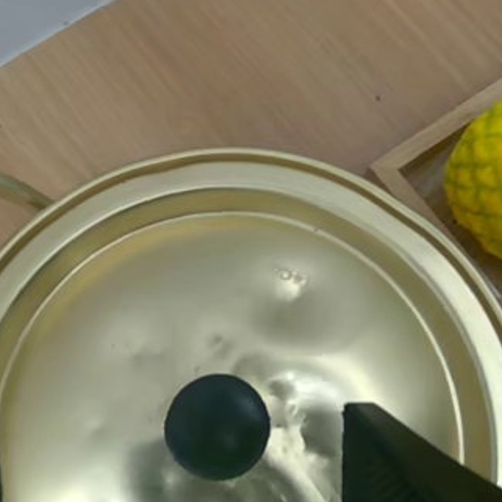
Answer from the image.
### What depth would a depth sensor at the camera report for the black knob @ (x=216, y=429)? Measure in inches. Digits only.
5.5

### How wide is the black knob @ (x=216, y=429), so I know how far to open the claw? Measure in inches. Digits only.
0.9

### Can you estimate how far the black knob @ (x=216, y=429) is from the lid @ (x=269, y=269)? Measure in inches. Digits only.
2.3

